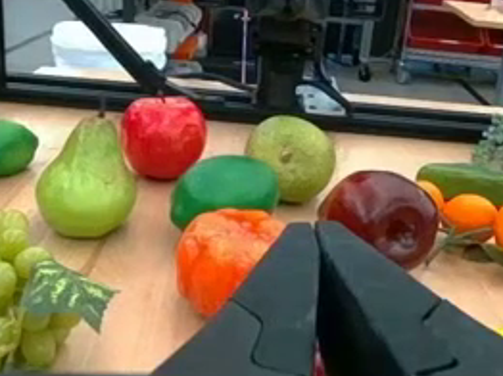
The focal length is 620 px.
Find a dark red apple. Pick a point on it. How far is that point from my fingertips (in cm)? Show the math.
Where the fingertips would meet: at (310, 244), depth ~ 10.9 cm
Dark red apple: at (377, 202), depth ~ 42.5 cm
Forward = object depth - fingertip depth = 42.5 - 10.9 = 31.6 cm
Right of the fingertips ~ 7.6 cm
Down from the fingertips ~ 2.5 cm
Straight-line distance = sqrt(forward**2 + right**2 + down**2) = sqrt(31.6**2 + 7.6**2 + 2.5**2) = 32.6 cm
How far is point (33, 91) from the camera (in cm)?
75.6
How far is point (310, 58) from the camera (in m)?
0.745
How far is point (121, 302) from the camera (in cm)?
39.4
